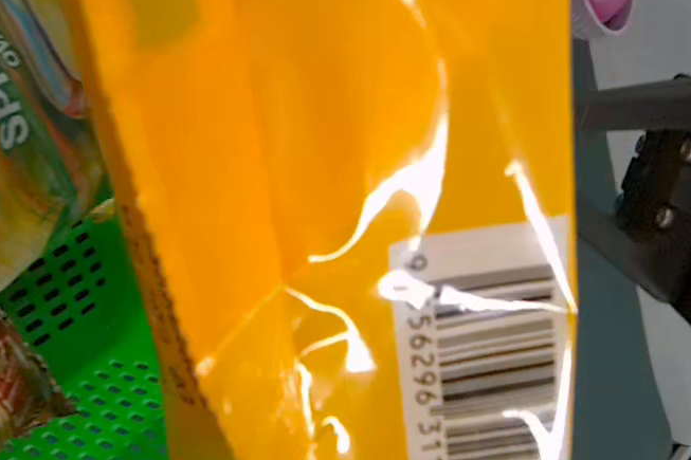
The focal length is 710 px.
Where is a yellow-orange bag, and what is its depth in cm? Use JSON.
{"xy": [327, 21], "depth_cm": 7.5}
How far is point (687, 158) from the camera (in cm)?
21.4
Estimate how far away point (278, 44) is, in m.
0.07
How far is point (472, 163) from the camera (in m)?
0.08
